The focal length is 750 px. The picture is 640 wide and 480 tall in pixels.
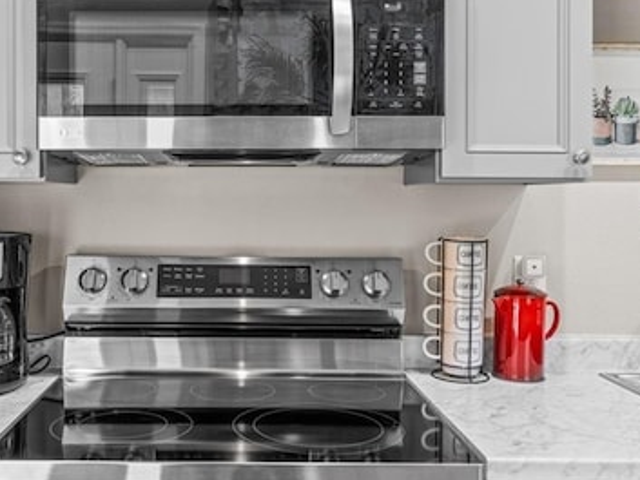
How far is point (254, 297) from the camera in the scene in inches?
69.6

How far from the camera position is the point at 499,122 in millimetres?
1551

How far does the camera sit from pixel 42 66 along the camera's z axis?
4.67ft

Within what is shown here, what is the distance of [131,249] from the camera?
184 centimetres

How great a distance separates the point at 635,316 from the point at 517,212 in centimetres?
39

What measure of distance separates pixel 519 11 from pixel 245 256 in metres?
0.82

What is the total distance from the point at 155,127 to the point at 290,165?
1.55ft

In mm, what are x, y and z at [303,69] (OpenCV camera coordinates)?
(-33, -333, 1460)

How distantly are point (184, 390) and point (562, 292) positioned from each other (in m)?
0.97

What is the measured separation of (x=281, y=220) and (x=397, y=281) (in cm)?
32

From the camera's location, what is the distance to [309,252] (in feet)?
6.17

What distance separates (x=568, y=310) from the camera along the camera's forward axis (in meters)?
1.94

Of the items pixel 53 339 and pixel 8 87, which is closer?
pixel 8 87

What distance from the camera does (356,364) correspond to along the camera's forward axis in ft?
5.82

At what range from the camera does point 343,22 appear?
1.43 metres

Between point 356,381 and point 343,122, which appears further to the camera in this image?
point 356,381

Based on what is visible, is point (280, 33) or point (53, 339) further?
point (53, 339)

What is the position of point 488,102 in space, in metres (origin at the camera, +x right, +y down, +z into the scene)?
(0.34, -0.28, 1.55)

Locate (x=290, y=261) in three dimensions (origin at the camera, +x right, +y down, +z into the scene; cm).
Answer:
(-7, 5, 180)

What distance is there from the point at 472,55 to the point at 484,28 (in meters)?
0.06

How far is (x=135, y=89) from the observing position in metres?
1.43
